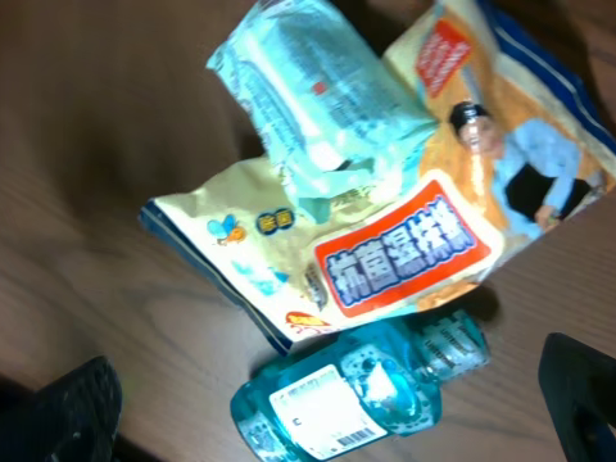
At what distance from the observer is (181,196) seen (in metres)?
0.213

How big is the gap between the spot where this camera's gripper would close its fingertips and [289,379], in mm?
190

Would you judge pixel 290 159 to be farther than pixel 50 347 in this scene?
No

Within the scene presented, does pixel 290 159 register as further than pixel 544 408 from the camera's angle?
No

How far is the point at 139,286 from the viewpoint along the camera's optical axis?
0.324m

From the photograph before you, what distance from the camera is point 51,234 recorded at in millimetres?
336

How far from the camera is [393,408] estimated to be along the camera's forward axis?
24.6cm

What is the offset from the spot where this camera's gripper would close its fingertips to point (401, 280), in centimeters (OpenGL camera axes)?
(4.5, 1.0, -11.2)

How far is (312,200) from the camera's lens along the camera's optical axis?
0.709ft

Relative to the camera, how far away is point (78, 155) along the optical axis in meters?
0.304

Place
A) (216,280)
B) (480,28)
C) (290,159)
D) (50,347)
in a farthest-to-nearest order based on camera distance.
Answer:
1. (50,347)
2. (216,280)
3. (290,159)
4. (480,28)

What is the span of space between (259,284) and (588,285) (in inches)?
7.09

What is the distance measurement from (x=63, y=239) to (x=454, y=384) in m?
0.311

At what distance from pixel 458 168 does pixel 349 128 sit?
0.051 m

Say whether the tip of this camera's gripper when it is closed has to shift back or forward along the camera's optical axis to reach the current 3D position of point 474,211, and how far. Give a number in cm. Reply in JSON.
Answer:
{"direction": "forward", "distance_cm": 8.4}

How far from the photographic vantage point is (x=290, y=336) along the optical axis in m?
0.239

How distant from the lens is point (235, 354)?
1.034 feet

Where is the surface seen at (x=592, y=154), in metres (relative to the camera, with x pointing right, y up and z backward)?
(0.127, 0.034, -0.182)

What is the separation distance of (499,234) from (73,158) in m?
0.290

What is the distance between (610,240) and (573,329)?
55 mm

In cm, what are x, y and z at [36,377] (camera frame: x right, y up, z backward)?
(-25.7, -13.9, -39.6)

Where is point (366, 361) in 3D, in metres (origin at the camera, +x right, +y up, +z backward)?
(0.035, -0.077, -0.246)

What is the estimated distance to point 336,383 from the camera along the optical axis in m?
0.255

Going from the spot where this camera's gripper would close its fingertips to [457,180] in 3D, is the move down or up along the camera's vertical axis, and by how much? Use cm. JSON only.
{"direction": "up", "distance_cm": 5.6}

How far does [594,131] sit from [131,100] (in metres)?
0.267

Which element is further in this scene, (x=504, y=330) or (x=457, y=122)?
(x=504, y=330)

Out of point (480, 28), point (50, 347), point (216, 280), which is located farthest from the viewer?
point (50, 347)
